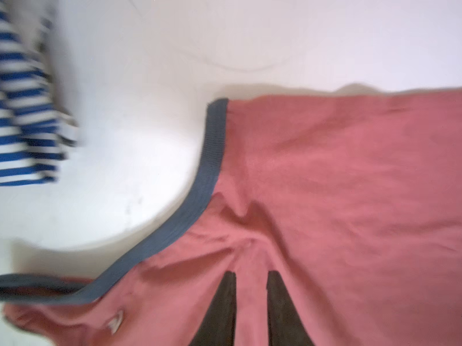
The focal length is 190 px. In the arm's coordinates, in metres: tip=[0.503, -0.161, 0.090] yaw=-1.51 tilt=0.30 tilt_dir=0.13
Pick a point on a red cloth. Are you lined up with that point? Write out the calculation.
Red cloth: pixel (371, 196)
Going straight down, the gripper lands at: (252, 222)
Offset right in the image: about 0.096 m
Offset up in the image: about 0.022 m
Image right, in the arm's axes = (cos(yaw), sin(yaw)) = (cos(-1.51), sin(-1.51)) = (0.061, -0.998)
Image up, in the arm's axes = (-sin(yaw), cos(yaw)) = (0.998, 0.061)
Move = offset right * image right + offset up * image up = 0.096 * (0.061, -0.998) + 0.022 * (0.998, 0.061) = (0.028, -0.094) m
Target = tip + move = (0.503, -0.161) + (0.028, -0.094) = (0.531, -0.255) m
Distance to move = sqrt(0.028^2 + (-0.094)^2) = 0.098 m
Lined up (within 0.02 m)? 0.098 >= 0.02, so no
